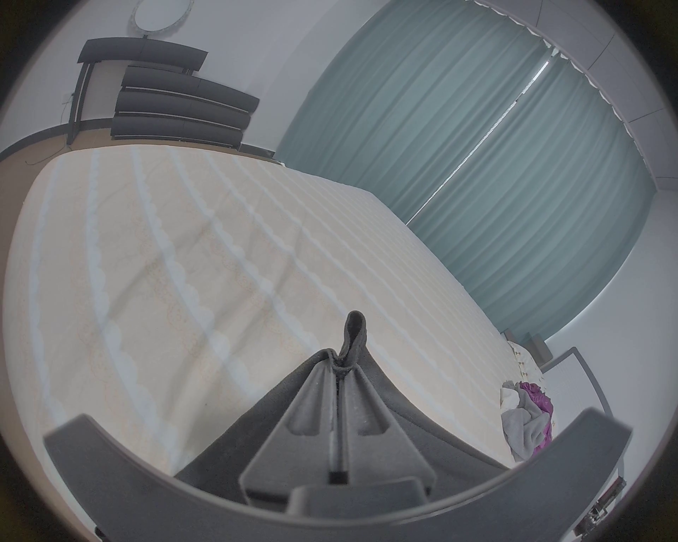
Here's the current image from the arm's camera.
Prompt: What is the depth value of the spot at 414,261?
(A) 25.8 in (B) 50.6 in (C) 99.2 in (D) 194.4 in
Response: A

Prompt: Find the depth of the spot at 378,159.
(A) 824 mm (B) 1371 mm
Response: B

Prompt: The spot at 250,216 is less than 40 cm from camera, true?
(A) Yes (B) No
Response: A

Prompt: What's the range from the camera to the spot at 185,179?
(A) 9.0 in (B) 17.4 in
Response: A

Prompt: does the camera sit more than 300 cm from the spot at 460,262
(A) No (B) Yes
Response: A

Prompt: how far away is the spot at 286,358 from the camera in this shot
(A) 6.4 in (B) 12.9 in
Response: A

